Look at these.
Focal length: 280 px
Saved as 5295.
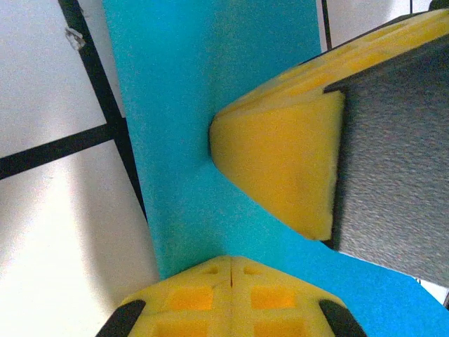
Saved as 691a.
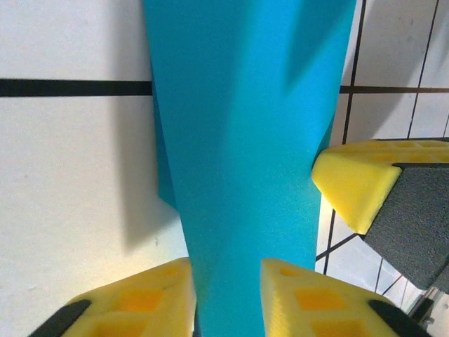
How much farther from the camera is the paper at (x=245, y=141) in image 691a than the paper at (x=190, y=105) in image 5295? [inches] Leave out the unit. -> 1.2
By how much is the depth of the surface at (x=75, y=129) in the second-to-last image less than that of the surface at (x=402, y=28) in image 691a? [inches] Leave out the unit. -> 4.2
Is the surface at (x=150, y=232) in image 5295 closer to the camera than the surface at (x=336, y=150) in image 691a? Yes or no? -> Yes
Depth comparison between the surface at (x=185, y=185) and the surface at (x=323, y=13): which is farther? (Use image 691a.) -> surface at (x=323, y=13)
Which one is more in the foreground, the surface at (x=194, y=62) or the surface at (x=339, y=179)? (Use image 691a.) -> surface at (x=194, y=62)
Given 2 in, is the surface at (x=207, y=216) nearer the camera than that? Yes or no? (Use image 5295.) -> No
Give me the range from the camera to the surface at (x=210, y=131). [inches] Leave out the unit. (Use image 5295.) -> 3.2
